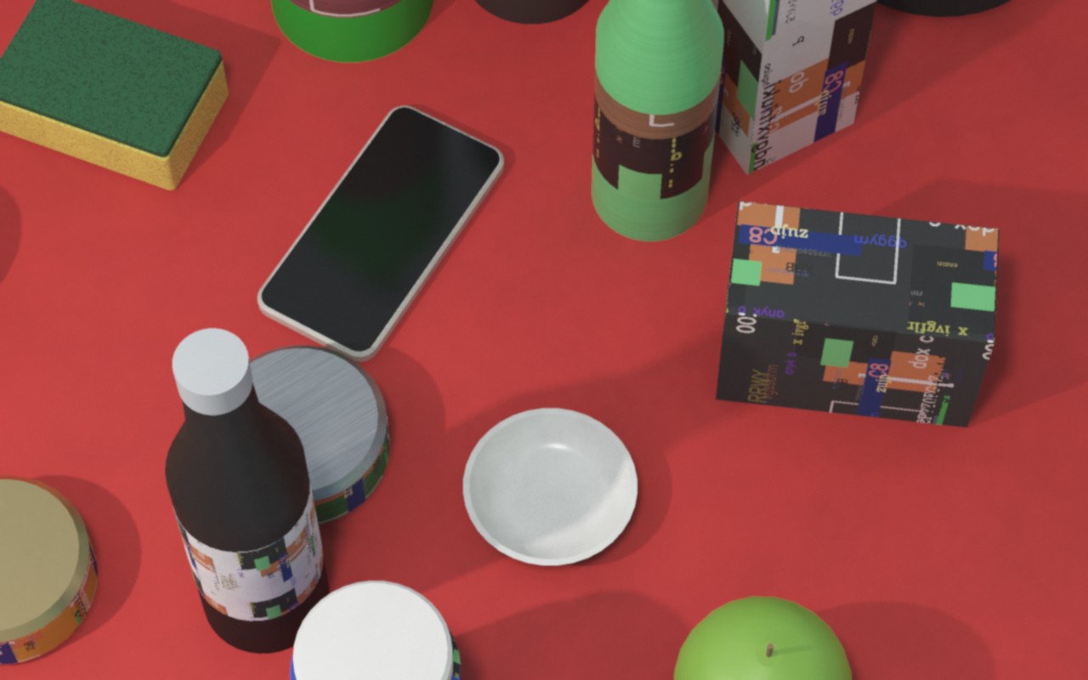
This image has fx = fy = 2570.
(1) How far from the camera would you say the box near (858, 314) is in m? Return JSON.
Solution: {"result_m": 1.2}
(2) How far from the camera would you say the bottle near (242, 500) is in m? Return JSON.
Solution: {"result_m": 1.1}
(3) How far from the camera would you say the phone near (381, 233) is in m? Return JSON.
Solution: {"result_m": 1.3}
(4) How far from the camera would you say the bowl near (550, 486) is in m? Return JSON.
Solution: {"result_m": 1.2}
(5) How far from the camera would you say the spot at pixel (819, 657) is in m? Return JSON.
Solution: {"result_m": 1.1}
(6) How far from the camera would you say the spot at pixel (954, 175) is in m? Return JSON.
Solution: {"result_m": 1.3}
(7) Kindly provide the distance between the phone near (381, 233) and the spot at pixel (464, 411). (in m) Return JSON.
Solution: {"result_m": 0.1}
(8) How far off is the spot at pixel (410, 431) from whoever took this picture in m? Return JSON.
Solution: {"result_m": 1.3}
